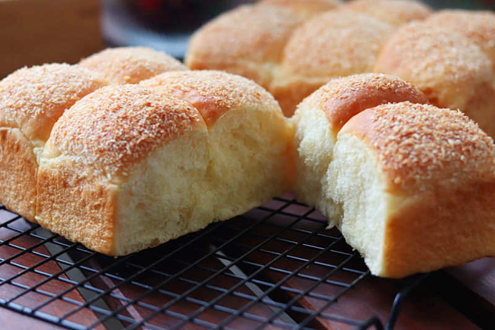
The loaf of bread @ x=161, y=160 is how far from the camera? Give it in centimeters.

33.8 cm

